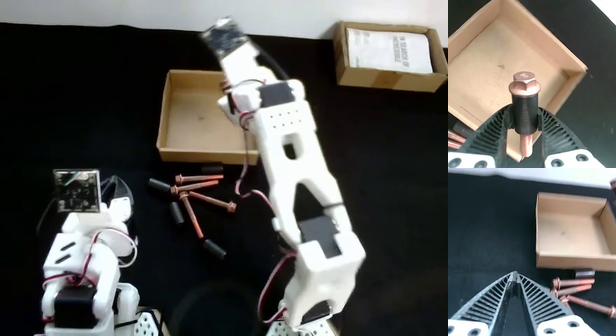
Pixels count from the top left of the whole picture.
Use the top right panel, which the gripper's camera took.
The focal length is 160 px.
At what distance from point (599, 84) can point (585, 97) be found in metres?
0.037

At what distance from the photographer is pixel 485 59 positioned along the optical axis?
235 millimetres

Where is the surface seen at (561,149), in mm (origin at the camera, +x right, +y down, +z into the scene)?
(16, 35, 85)

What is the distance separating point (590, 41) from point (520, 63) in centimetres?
13.4

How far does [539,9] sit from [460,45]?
14.0 centimetres

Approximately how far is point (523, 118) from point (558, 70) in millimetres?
160

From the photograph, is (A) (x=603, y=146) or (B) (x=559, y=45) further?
(A) (x=603, y=146)

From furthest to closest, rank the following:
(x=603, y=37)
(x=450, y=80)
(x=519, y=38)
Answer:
(x=603, y=37)
(x=519, y=38)
(x=450, y=80)

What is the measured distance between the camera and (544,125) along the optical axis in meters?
0.104

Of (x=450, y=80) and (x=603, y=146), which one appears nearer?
(x=450, y=80)

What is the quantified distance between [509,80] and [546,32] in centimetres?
8.9

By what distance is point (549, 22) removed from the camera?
0.266 meters

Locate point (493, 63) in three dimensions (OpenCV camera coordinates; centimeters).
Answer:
(-5.8, -3.0, 23.6)

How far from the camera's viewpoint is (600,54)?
28.1cm

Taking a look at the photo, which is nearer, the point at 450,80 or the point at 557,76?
the point at 450,80

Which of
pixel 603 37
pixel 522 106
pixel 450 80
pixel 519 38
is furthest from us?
pixel 603 37

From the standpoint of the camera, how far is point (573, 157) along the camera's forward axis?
7.6cm

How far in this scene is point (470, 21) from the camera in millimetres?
200

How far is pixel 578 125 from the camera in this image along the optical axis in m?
0.256

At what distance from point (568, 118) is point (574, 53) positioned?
0.109 meters

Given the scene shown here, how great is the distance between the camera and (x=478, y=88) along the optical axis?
22.7 cm

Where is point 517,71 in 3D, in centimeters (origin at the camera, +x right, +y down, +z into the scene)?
(-2.2, -2.0, 24.3)

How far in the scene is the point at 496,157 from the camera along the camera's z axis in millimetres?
77
